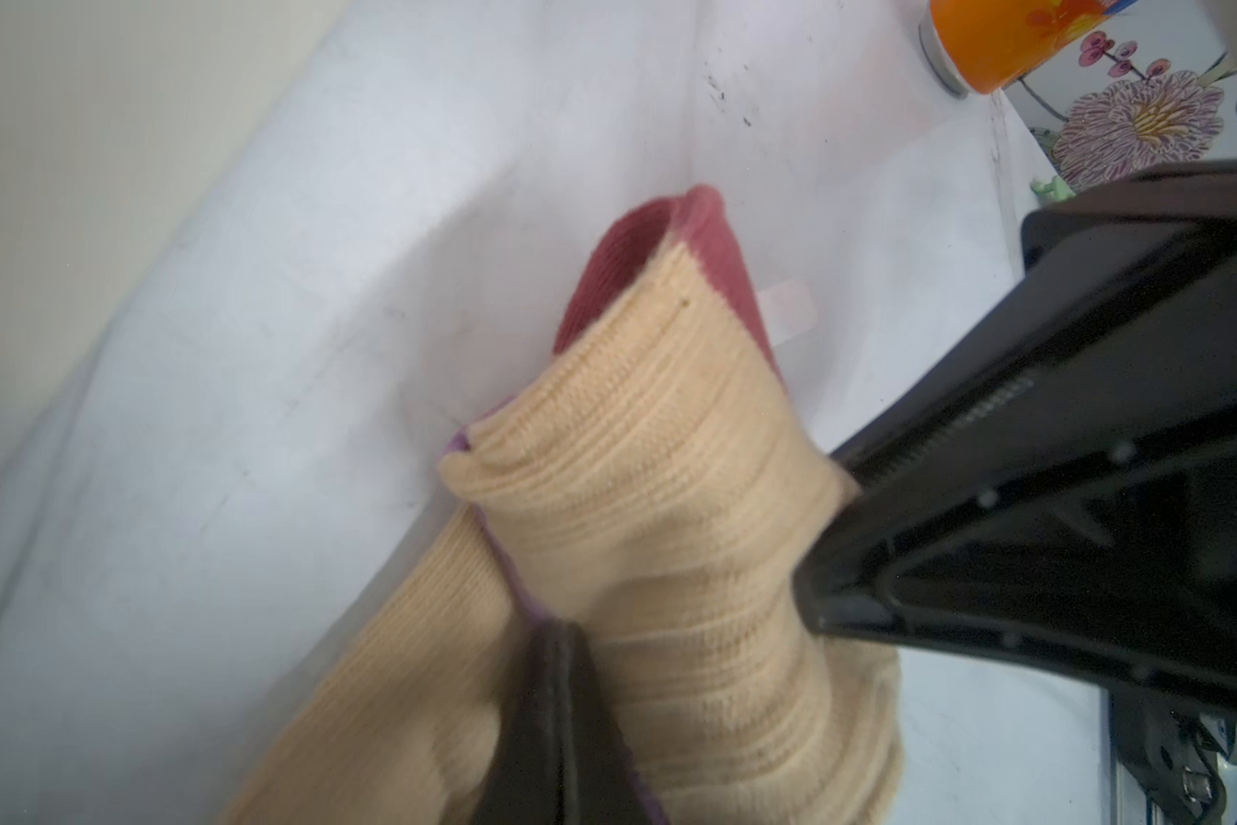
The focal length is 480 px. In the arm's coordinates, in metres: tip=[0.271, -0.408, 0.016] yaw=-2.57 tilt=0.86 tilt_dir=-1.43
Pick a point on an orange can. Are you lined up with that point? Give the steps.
Orange can: pixel (1006, 14)
Spot straight below the gripper: (556, 662)
Offset right in the image: about 0.245 m
Offset up in the image: about 0.262 m
Image right, in the arm's axes = (cos(yaw), sin(yaw)) = (cos(-2.57), sin(-2.57)) = (-0.841, -0.541)
Image up, in the arm's axes = (-sin(yaw), cos(yaw)) = (0.541, -0.841)
Move = offset right * image right + offset up * image up = 0.245 * (-0.841, -0.541) + 0.262 * (0.541, -0.841) = (-0.064, -0.353) m
Target = tip + move = (0.271, -0.408) + (-0.064, -0.353) = (0.207, -0.761) m
Distance to move = sqrt((-0.064)^2 + (-0.353)^2) = 0.359 m
Lined up (within 0.02 m)? 0.359 >= 0.02, so no
